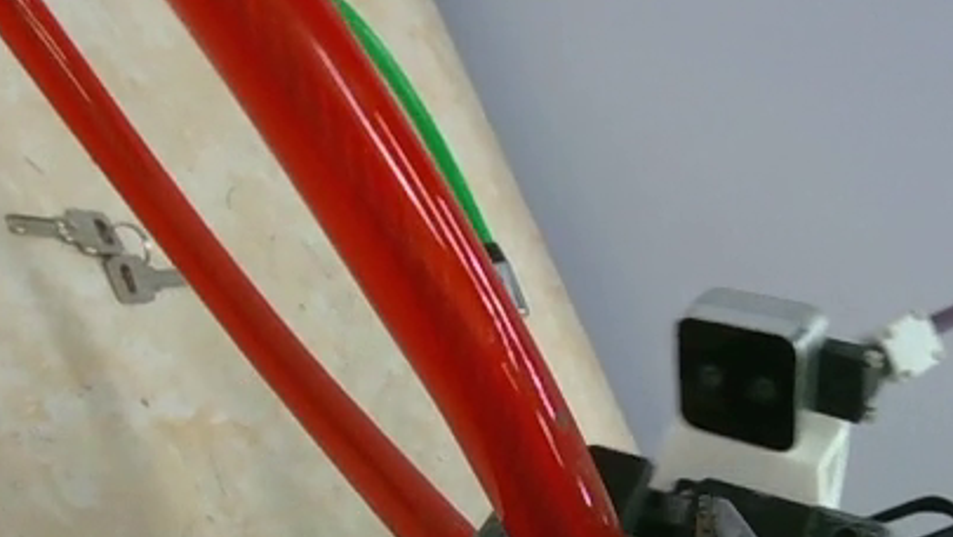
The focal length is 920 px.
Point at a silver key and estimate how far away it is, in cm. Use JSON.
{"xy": [83, 231], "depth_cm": 32.2}
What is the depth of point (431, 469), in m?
0.478
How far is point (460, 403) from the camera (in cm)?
9.9
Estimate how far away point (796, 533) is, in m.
0.252
